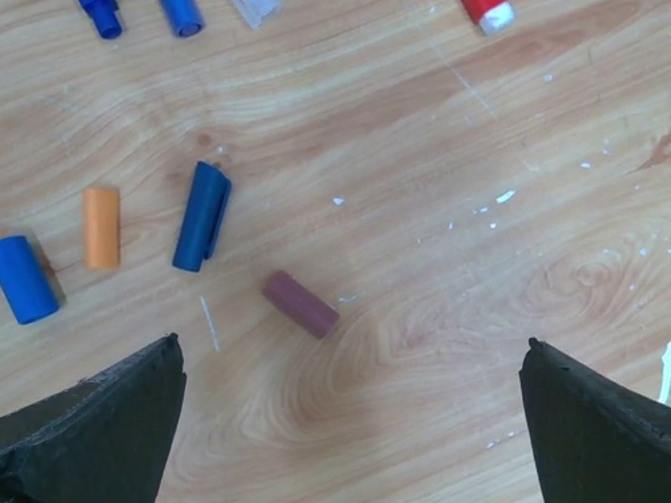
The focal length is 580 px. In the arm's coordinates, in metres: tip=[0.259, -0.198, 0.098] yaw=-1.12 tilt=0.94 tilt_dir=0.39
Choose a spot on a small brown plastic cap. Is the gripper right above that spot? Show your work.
Small brown plastic cap: pixel (302, 302)
Spot straight below the gripper: (335, 338)
Offset right in the picture ≈ -0.014 m
Offset up in the picture ≈ 0.015 m
Picture right, in the arm's axes = (cos(yaw), sin(yaw)) = (cos(-1.12), sin(-1.12)) = (0.436, -0.900)
Picture up, in the arm's axes = (-sin(yaw), cos(yaw)) = (0.900, 0.436)
Move = offset right × picture right + offset up × picture up = -0.014 × (0.436, -0.900) + 0.015 × (0.900, 0.436) = (0.007, 0.019) m
Goal = tip + move = (0.259, -0.198) + (0.007, 0.019) = (0.266, -0.179) m
Length of the move = √(0.007² + 0.019²) = 0.02025 m
Lined up (within 0.02 m)? 0.02025 ≥ 0.02, so no
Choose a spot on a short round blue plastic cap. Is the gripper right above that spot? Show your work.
Short round blue plastic cap: pixel (22, 276)
Spot straight below the gripper: (335, 338)
Offset right in the picture ≈ -0.117 m
Offset up in the picture ≈ 0.022 m
Picture right, in the arm's axes = (cos(yaw), sin(yaw)) = (cos(-1.12), sin(-1.12)) = (0.436, -0.900)
Picture up, in the arm's axes = (-sin(yaw), cos(yaw)) = (0.900, 0.436)
Move = offset right × picture right + offset up × picture up = -0.117 × (0.436, -0.900) + 0.022 × (0.900, 0.436) = (-0.031, 0.115) m
Goal = tip + move = (0.259, -0.198) + (-0.031, 0.115) = (0.228, -0.083) m
Length of the move = √((-0.031)² + 0.115²) = 0.119 m
Lined up (within 0.02 m)? 0.119 ≥ 0.02, so no
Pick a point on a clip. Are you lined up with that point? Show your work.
Clip: pixel (200, 217)
Spot straight below the gripper: (335, 338)
Offset right in the picture ≈ -0.053 m
Offset up in the picture ≈ 0.046 m
Picture right, in the arm's axes = (cos(yaw), sin(yaw)) = (cos(-1.12), sin(-1.12)) = (0.436, -0.900)
Picture up, in the arm's axes = (-sin(yaw), cos(yaw)) = (0.900, 0.436)
Move = offset right × picture right + offset up × picture up = -0.053 × (0.436, -0.900) + 0.046 × (0.900, 0.436) = (0.018, 0.068) m
Goal = tip + move = (0.259, -0.198) + (0.018, 0.068) = (0.277, -0.130) m
Length of the move = √(0.018² + 0.068²) = 0.070 m
Lined up (within 0.02 m)? 0.070 ≥ 0.02, so no
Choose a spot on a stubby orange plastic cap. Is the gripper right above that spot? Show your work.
Stubby orange plastic cap: pixel (99, 227)
Spot straight below the gripper: (335, 338)
Offset right in the picture ≈ -0.090 m
Offset up in the picture ≈ 0.041 m
Picture right, in the arm's axes = (cos(yaw), sin(yaw)) = (cos(-1.12), sin(-1.12)) = (0.436, -0.900)
Picture up, in the arm's axes = (-sin(yaw), cos(yaw)) = (0.900, 0.436)
Move = offset right × picture right + offset up × picture up = -0.090 × (0.436, -0.900) + 0.041 × (0.900, 0.436) = (-0.002, 0.099) m
Goal = tip + move = (0.259, -0.198) + (-0.002, 0.099) = (0.257, -0.099) m
Length of the move = √((-0.002)² + 0.099²) = 0.099 m
Lined up (within 0.02 m)? 0.099 ≥ 0.02, so no
